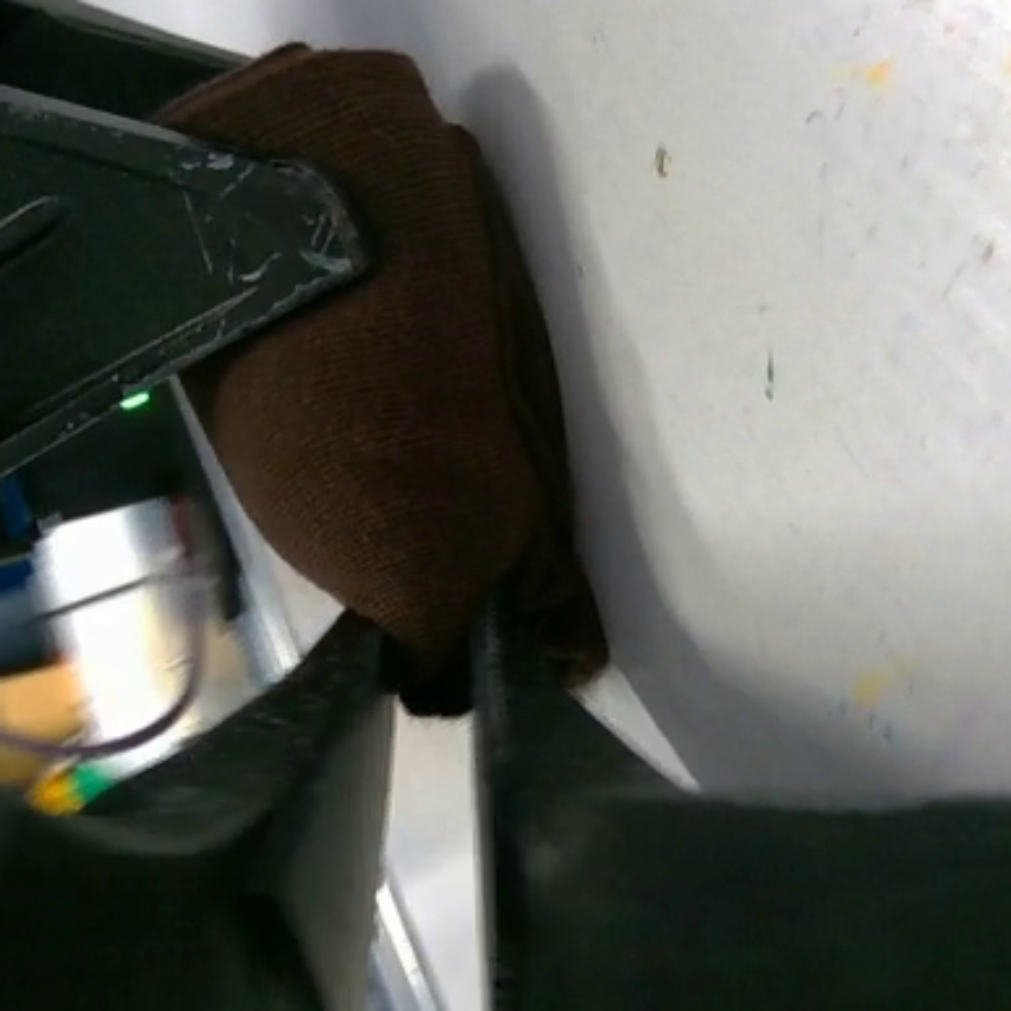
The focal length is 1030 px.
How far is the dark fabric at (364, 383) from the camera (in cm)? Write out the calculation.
True size ≈ 4.7 cm
Edge pixels: (210, 432), (544, 328)
Apparent size = √((544 - 210)² + (432 - 328)²) = 350 px
Distance from the camera = focal length × true size / apparent size = 1030 × 4.7 / 350 = 13.8 cm
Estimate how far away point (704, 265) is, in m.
0.104
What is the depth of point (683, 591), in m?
0.124
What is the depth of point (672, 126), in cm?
10.2
